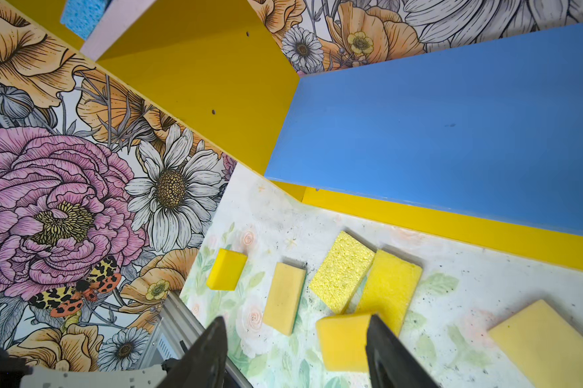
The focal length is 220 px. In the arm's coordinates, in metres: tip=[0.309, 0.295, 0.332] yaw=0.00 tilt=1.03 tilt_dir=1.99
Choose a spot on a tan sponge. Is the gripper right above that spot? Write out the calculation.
Tan sponge: at (553, 345)
Going straight down, the gripper lands at: (411, 314)
Error right in the picture ≈ 0.140 m
Error up in the picture ≈ -0.027 m
Picture right, in the arm's axes = (cos(yaw), sin(yaw)) = (cos(0.00), sin(0.00)) = (1.000, 0.000)
Picture up, in the arm's axes = (-sin(yaw), cos(yaw)) = (0.000, 1.000)
Move = error right * picture right + error up * picture up = 0.140 * (1.000, 0.000) + (-0.027) * (0.000, 1.000) = (0.140, -0.027) m
Target = tip + move = (0.309, 0.295) + (0.140, -0.027) = (0.449, 0.268) m
Distance to move = sqrt(0.140^2 + (-0.027)^2) = 0.143 m
Lined up (within 0.02 m)? 0.143 >= 0.02, so no
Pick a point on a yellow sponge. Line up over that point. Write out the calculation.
Yellow sponge: at (342, 340)
Going straight down, the gripper lands at: (411, 314)
Error right in the picture ≈ -0.098 m
Error up in the picture ≈ -0.033 m
Picture right, in the arm's axes = (cos(yaw), sin(yaw)) = (cos(0.00), sin(0.00)) = (1.000, 0.000)
Picture up, in the arm's axes = (-sin(yaw), cos(yaw)) = (0.000, 1.000)
Move = error right * picture right + error up * picture up = -0.098 * (1.000, 0.000) + (-0.033) * (0.000, 1.000) = (-0.098, -0.033) m
Target = tip + move = (0.309, 0.295) + (-0.098, -0.033) = (0.211, 0.262) m
Distance to move = sqrt((-0.098)^2 + (-0.033)^2) = 0.103 m
Lined up to begin with (within 0.02 m)? 0.103 >= 0.02, so no
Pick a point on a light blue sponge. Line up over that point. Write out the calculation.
Light blue sponge: at (87, 10)
Going straight down, the gripper lands at: (411, 314)
Error right in the picture ≈ -0.128 m
Error up in the picture ≈ 0.205 m
Picture right, in the arm's axes = (cos(yaw), sin(yaw)) = (cos(0.00), sin(0.00)) = (1.000, 0.000)
Picture up, in the arm's axes = (-sin(yaw), cos(yaw)) = (0.000, 1.000)
Move = error right * picture right + error up * picture up = -0.128 * (1.000, 0.000) + 0.205 * (0.000, 1.000) = (-0.128, 0.205) m
Target = tip + move = (0.309, 0.295) + (-0.128, 0.205) = (0.181, 0.500) m
Distance to move = sqrt((-0.128)^2 + 0.205^2) = 0.242 m
Lined up to begin with (within 0.02 m)? 0.242 >= 0.02, so no
